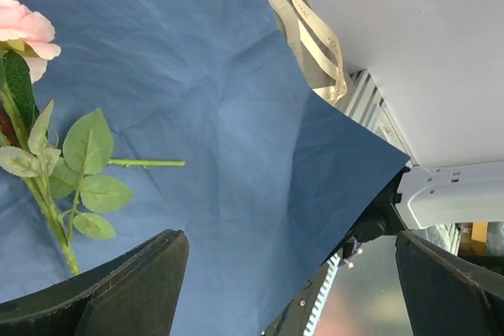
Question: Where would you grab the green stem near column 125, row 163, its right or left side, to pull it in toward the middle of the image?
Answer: right

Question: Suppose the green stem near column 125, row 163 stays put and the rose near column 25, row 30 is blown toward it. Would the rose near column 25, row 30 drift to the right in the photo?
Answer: yes

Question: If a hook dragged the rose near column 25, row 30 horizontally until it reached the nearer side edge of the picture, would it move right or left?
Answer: left

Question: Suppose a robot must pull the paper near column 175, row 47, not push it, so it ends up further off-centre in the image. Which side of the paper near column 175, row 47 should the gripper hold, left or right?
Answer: left

